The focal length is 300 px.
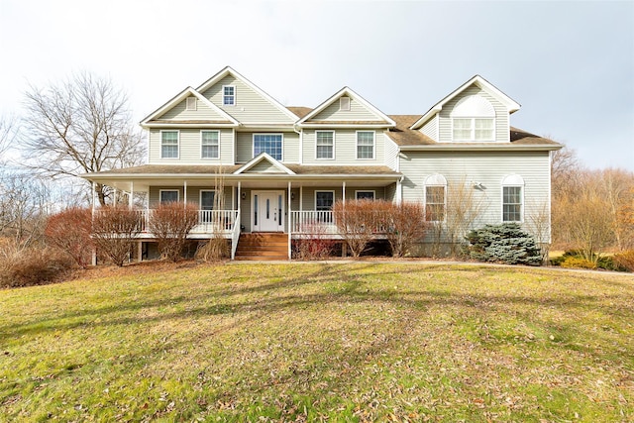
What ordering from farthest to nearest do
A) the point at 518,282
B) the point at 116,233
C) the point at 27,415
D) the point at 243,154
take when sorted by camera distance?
the point at 243,154, the point at 116,233, the point at 518,282, the point at 27,415

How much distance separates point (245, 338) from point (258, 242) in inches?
341

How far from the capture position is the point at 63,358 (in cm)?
418

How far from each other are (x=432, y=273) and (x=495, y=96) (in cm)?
1026

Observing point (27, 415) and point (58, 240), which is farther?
point (58, 240)

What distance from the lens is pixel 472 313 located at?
5.69m

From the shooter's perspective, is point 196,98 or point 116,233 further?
point 196,98

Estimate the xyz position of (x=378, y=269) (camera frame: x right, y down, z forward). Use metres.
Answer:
(2.01, 1.90, 9.60)

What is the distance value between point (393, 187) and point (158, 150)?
1200cm

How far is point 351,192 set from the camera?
1557 centimetres

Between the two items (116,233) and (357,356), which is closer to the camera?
(357,356)

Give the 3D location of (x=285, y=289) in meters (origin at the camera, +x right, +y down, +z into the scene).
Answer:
(-0.77, 1.94, 7.31)

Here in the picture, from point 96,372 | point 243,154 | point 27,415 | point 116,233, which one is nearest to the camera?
point 27,415

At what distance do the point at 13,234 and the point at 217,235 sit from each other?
14.3m

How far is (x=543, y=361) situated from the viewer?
3.98m

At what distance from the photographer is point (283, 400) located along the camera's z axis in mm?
3170

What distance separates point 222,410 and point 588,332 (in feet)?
19.0

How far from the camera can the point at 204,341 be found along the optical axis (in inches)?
182

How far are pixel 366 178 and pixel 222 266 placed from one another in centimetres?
712

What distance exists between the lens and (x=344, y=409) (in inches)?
120

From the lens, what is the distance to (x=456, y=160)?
45.2 ft

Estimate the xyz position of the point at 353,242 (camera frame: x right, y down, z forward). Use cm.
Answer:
(147, 125, 1199)

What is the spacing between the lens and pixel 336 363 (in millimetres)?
3947
